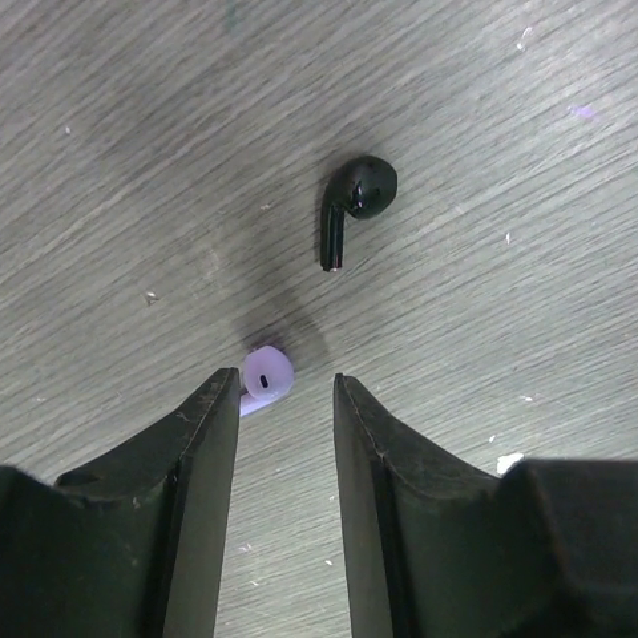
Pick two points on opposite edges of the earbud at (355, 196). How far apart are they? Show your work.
Real size ≈ 2.6 cm
Edge pixels: (321, 241), (383, 161)
Size in the image = √((383 - 321)² + (241 - 161)²) = 101 px
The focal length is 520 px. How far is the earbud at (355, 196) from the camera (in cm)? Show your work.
Distance = focal length · real size / size in the image = 520 · 2.6 / 101 = 13.4 cm
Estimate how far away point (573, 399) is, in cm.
16.3
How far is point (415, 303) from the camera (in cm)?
15.0
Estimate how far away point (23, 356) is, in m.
0.170
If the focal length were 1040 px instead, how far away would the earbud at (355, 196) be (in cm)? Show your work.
Distance = focal length · real size / size in the image = 1040 · 2.6 / 101 = 26.8 cm
